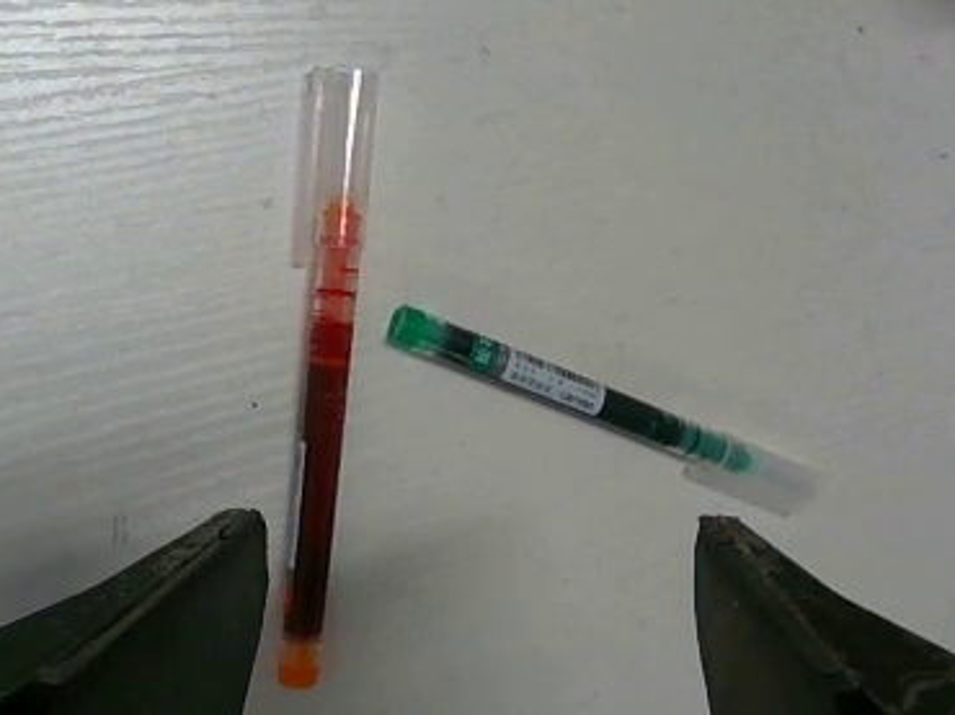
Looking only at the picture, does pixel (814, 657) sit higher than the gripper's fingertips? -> No
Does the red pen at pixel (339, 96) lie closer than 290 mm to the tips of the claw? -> Yes
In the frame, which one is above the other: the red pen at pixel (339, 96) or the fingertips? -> The red pen at pixel (339, 96)
